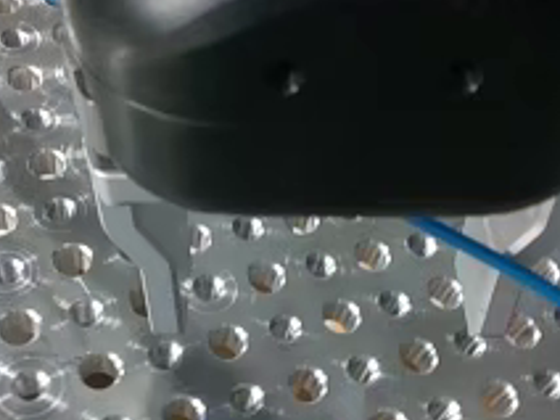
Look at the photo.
* **pixel (33,101) observed depth:** 20.7 cm
* **pixel (17,122) or pixel (17,328) nearer camera:** Pixel (17,328)
* **pixel (252,223) depth estimate:** 19.8 cm
* **Euclidean distance pixel (33,101) to pixel (299,408):** 10.4 cm
* **camera depth of pixel (43,225):** 18.7 cm
* **pixel (43,225) to pixel (252,223) straight line:** 4.9 cm
* **camera depth of pixel (125,392):** 16.6 cm
* **pixel (299,408) z-depth:** 17.2 cm
